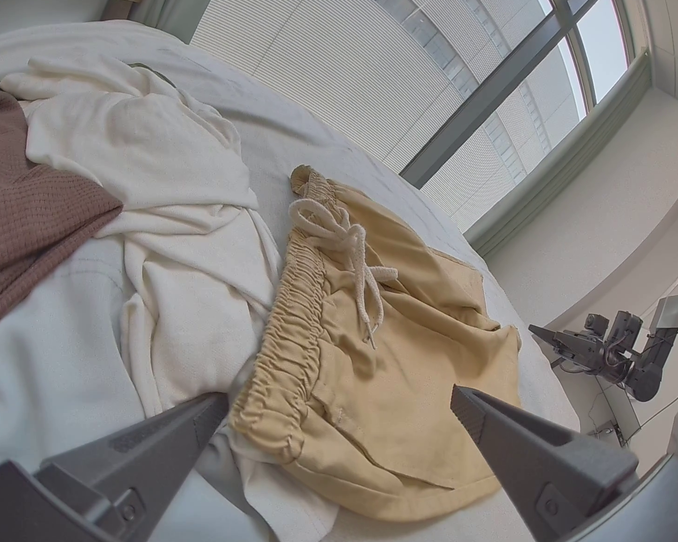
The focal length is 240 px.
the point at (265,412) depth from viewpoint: 8 cm
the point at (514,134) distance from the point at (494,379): 170 cm
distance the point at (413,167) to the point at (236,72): 109 cm
